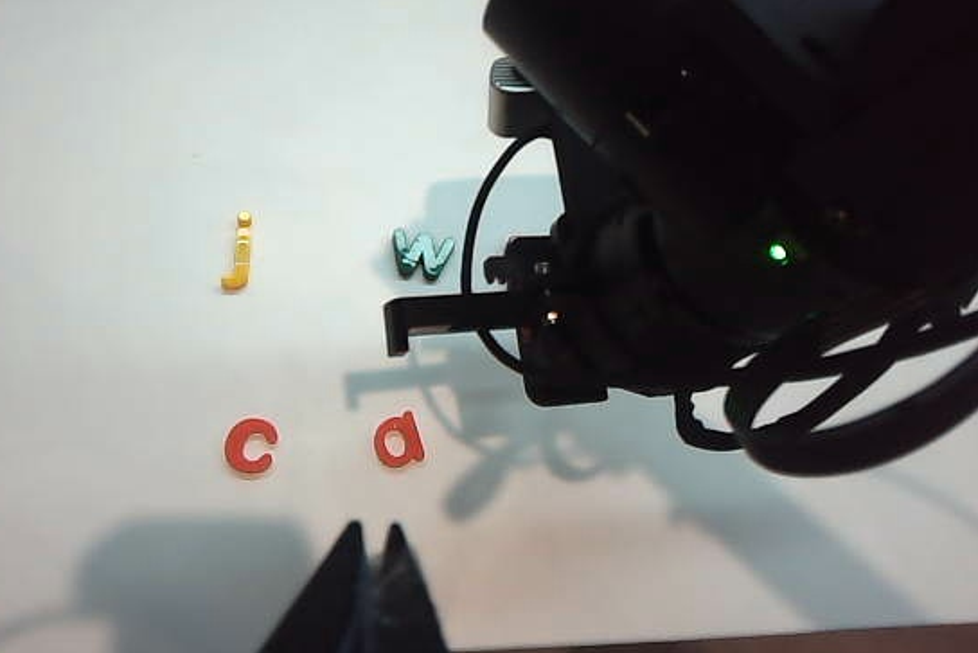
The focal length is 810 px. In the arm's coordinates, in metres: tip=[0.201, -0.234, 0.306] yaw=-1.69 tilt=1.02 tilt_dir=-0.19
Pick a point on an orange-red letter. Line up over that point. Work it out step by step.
Orange-red letter: pixel (403, 423)
Where the gripper would land: (336, 649)
Gap right in the picture ≈ 0.022 m
Gap up in the picture ≈ 0.094 m
Picture right, in the arm's axes = (cos(yaw), sin(yaw)) = (cos(-1.69), sin(-1.69)) = (-0.119, -0.993)
Picture up, in the arm's axes = (-sin(yaw), cos(yaw)) = (0.993, -0.119)
Move = gap right · picture right + gap up · picture up = 0.022 · (-0.119, -0.993) + 0.094 · (0.993, -0.119) = (0.091, -0.033) m
Target = tip + move = (0.201, -0.234) + (0.091, -0.033) = (0.292, -0.267) m
Distance to move = √(0.091² + (-0.033)²) = 0.097 m
Lined up already (within 0.02 m)? 0.097 ≥ 0.02, so no
